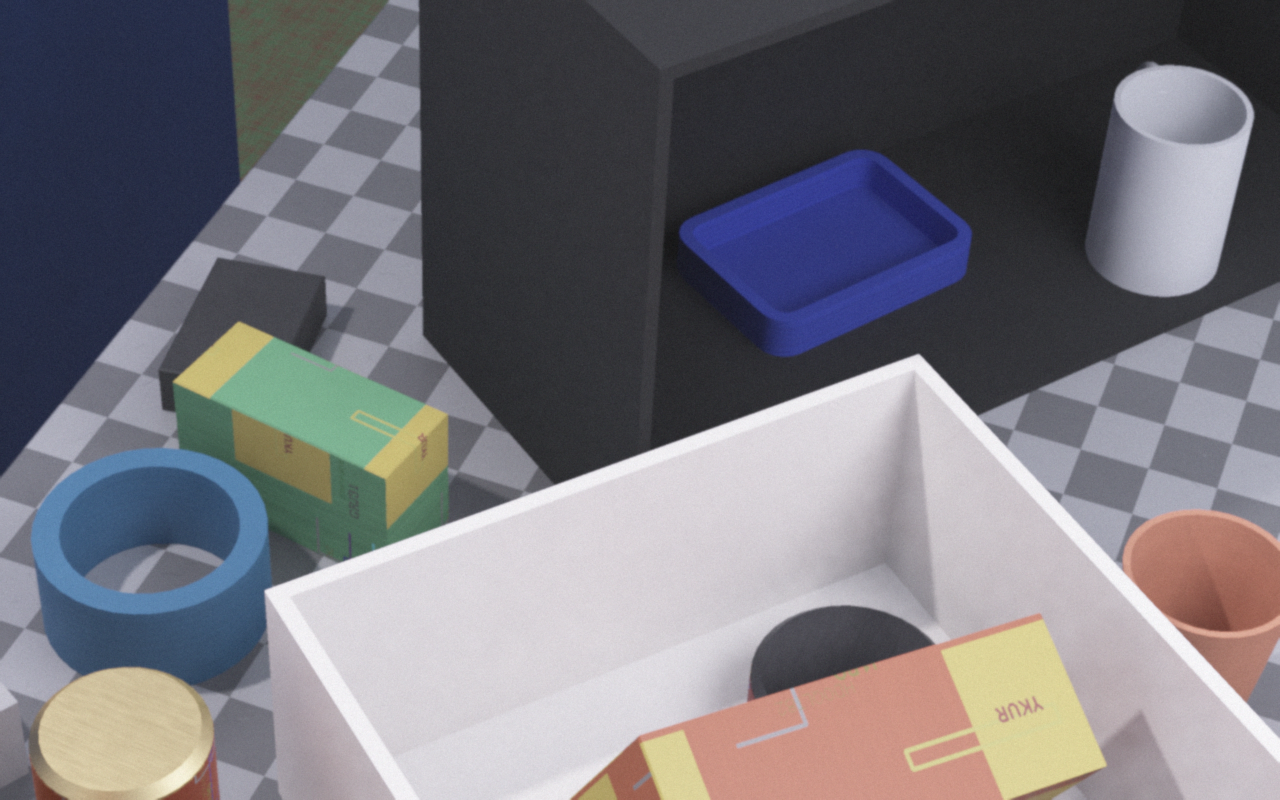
Which is the more distant of the tray seen at (822, 252) and the spot at (525, 633)?
The tray seen at (822, 252)
Say the depth of the box seen at (317, 443).
46.7 in
please estimate depth for the mug seen at (1167, 183)
52.4 in
how far apart the box seen at (317, 443) and the spot at (690, 464)
6.8 in
